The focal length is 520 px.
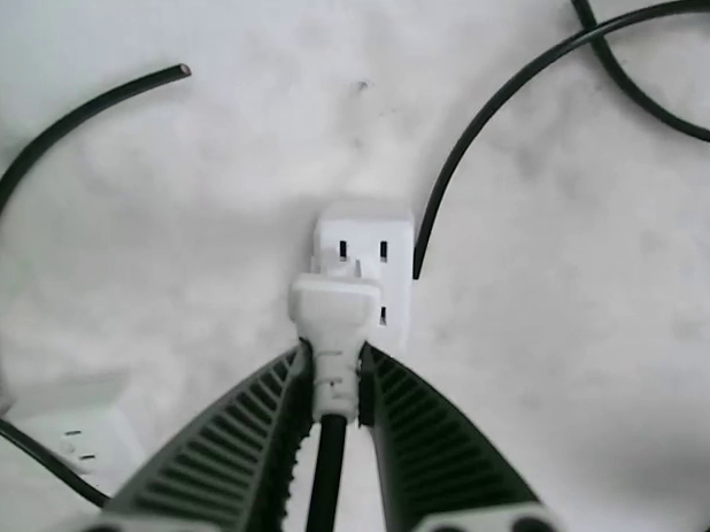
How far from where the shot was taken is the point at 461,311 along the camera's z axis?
0.196 meters

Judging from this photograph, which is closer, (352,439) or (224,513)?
(224,513)

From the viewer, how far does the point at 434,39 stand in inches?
6.28

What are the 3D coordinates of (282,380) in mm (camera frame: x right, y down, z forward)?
(-17, 26, 118)

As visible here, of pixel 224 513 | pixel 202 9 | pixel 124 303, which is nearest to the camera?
pixel 224 513

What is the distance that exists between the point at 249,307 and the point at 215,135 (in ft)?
0.208

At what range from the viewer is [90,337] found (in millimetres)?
197

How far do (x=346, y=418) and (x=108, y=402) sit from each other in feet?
0.404

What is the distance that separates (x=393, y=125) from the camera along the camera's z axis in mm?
169

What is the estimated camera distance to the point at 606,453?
0.733 feet

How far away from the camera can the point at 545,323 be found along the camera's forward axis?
199 mm

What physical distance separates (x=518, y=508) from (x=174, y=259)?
14.5 cm

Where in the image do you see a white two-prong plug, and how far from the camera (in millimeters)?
[332,306], 128 millimeters

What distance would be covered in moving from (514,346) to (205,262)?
122 mm

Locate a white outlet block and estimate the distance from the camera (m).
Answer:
(365, 231), 0.170 m

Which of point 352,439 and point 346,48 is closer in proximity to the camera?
point 346,48

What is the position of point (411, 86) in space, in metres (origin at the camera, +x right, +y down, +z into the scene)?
(0.018, -0.057, 0.165)

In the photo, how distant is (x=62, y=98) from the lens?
16.4 centimetres

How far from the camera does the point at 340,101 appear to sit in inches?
6.54
